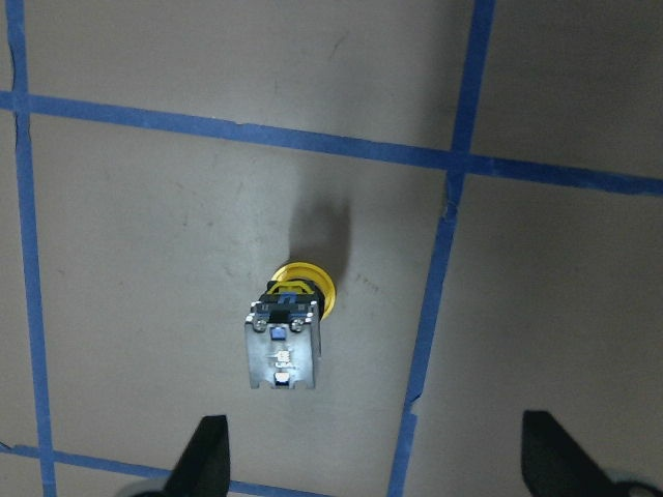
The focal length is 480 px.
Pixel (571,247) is 0.0 cm above the table.
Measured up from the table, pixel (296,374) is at 7.5 cm.
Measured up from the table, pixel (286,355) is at 7.5 cm.
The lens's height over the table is 26.2 cm.
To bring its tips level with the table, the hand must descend 12.6 cm.
